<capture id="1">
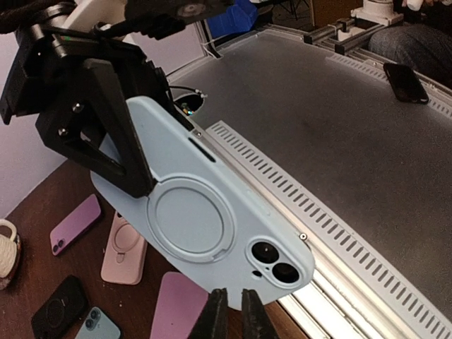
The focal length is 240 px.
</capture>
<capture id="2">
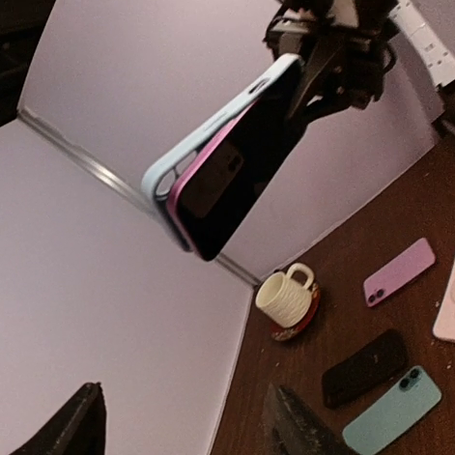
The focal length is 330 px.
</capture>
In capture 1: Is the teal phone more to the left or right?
left
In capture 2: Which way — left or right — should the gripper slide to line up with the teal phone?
right
